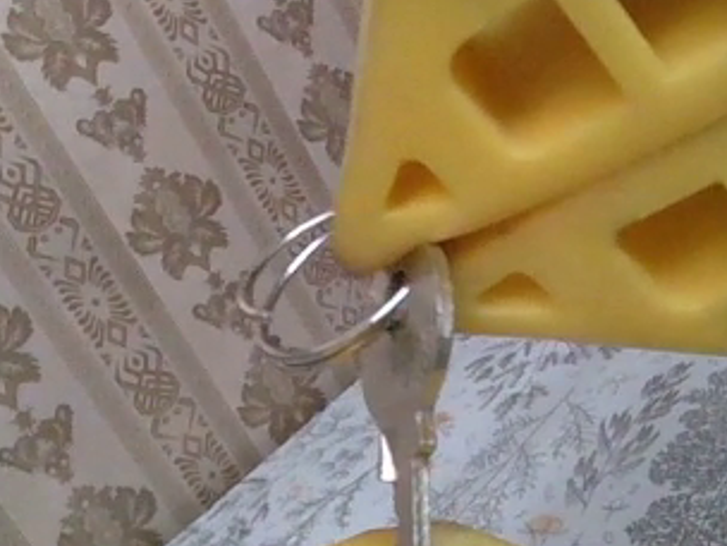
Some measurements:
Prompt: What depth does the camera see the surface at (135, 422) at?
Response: 58.4 cm

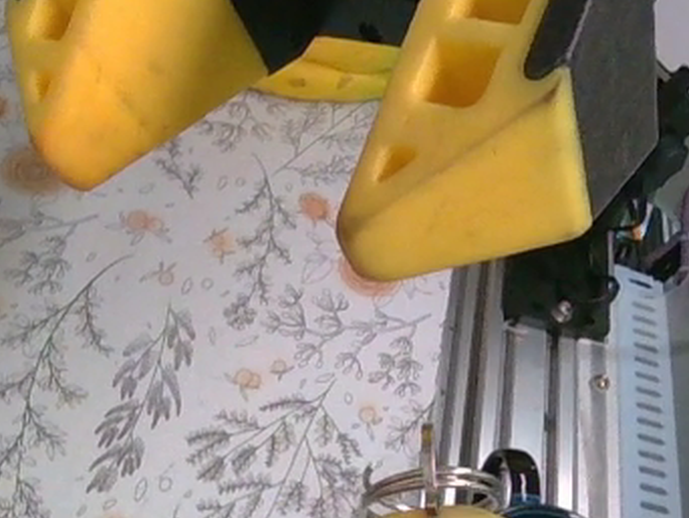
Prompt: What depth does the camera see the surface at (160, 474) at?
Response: 38.9 cm

